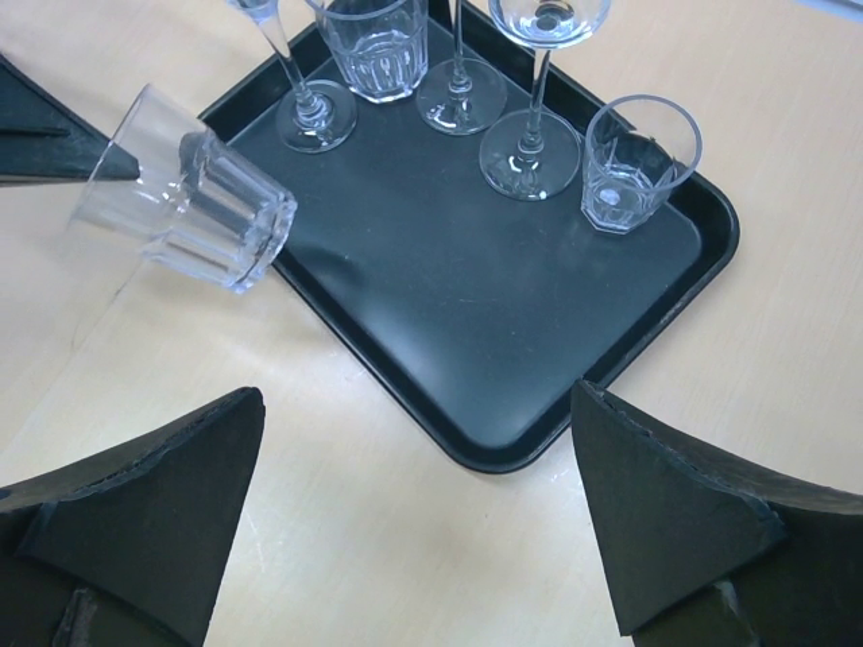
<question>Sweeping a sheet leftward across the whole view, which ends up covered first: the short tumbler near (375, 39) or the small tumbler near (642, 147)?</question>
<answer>The small tumbler.</answer>
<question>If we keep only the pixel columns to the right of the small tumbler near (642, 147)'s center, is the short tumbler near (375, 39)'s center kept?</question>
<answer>No.</answer>
